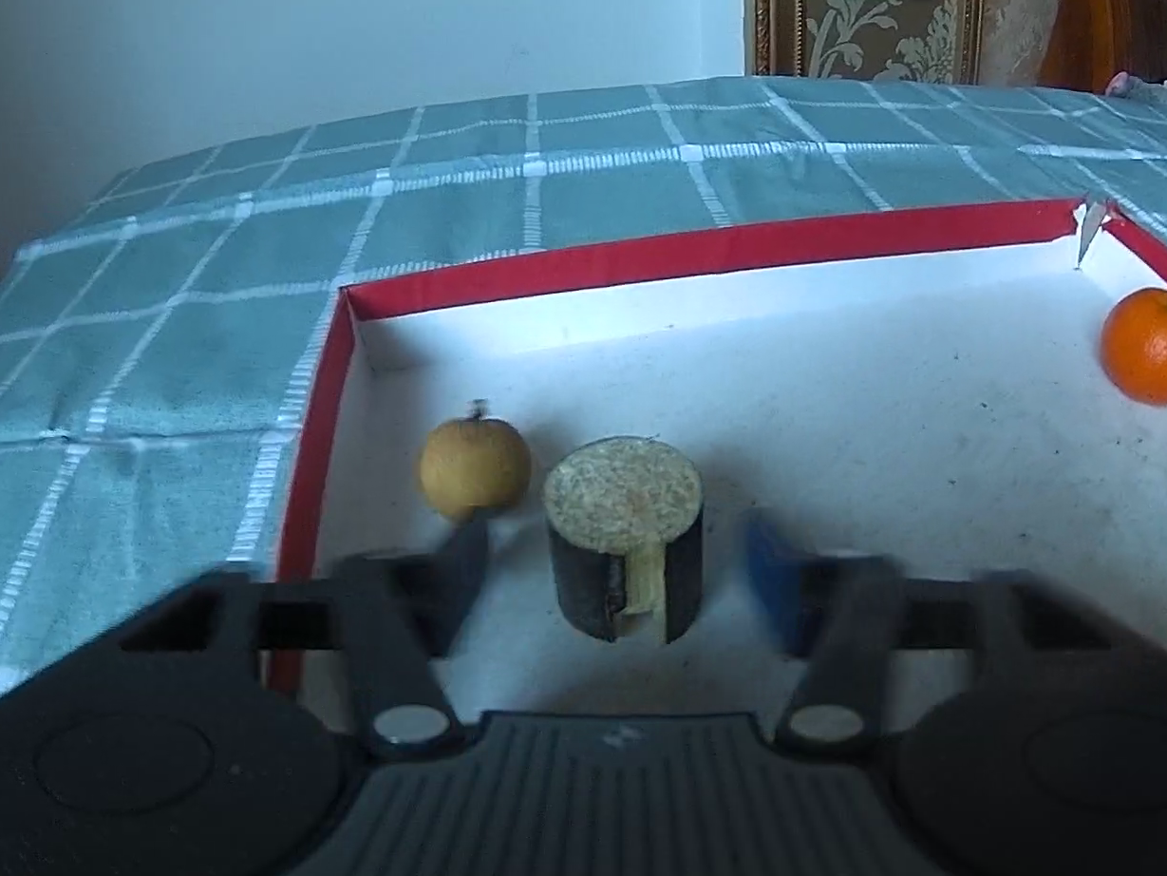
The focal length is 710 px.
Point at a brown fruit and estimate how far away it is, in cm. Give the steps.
Pixel: (474, 461)
Endpoints: (424, 495), (522, 438)
Apparent span = sqrt((522 - 424)^2 + (495 - 438)^2) = 113 px
Physical span: about 2.9 cm
Depth = focal length * physical span / apparent span = 710 * 2.9 / 113 = 18.2 cm
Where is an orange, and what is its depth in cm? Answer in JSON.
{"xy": [1154, 345], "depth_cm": 19.1}
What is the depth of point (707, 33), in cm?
77.6
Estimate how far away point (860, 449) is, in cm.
19.9
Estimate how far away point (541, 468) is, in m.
0.20
